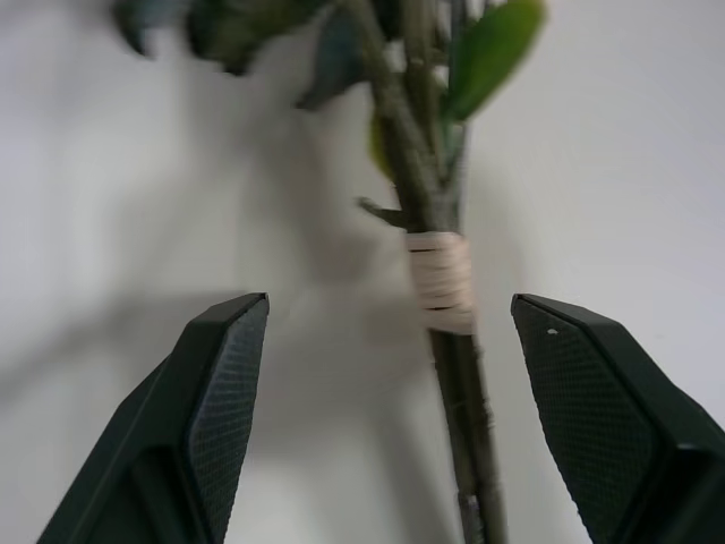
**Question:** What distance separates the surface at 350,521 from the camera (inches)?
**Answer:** 4.4 inches

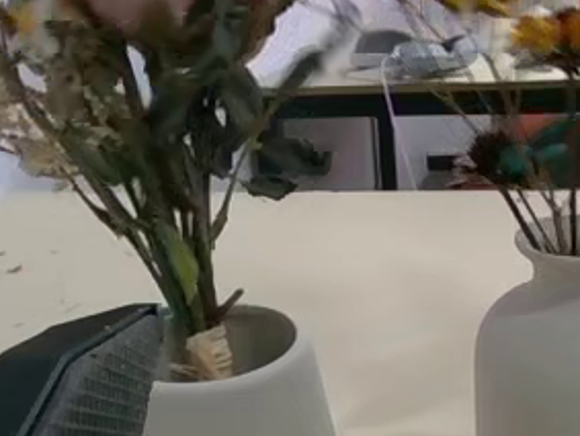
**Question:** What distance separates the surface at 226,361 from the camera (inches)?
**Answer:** 9.3 inches

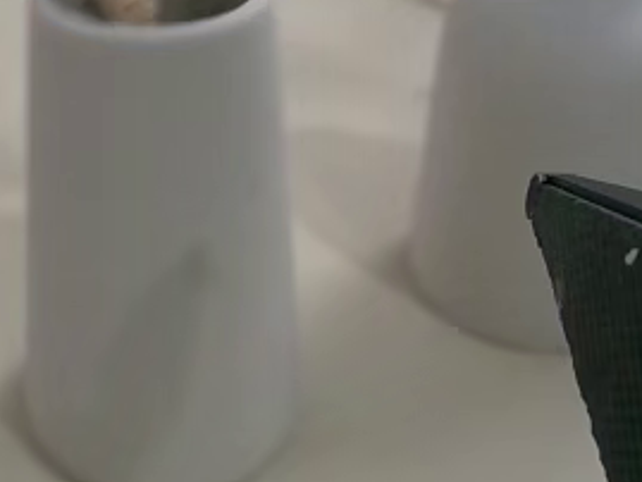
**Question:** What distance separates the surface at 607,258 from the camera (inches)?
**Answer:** 3.7 inches

